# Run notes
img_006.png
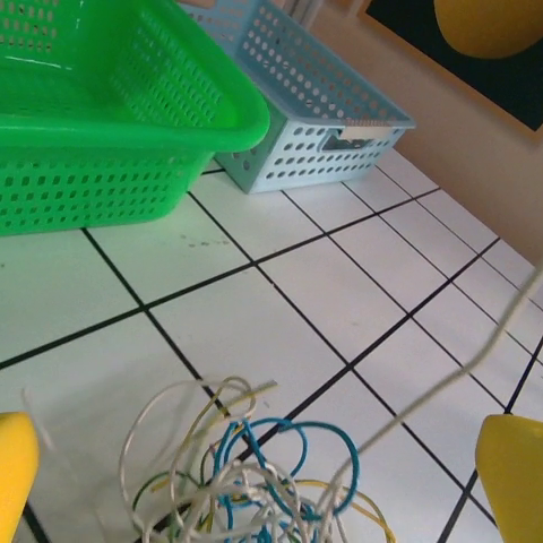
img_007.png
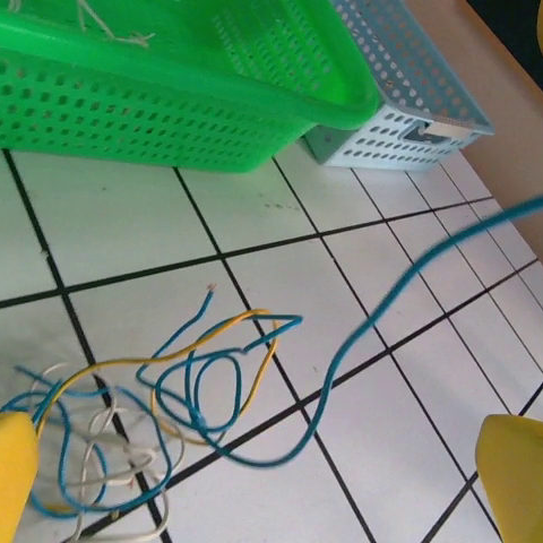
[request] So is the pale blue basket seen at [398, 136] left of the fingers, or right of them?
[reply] right
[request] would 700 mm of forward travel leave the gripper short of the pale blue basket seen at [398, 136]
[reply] no
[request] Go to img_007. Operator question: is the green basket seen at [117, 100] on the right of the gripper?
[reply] no
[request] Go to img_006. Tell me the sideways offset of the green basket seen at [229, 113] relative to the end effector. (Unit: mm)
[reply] left by 16
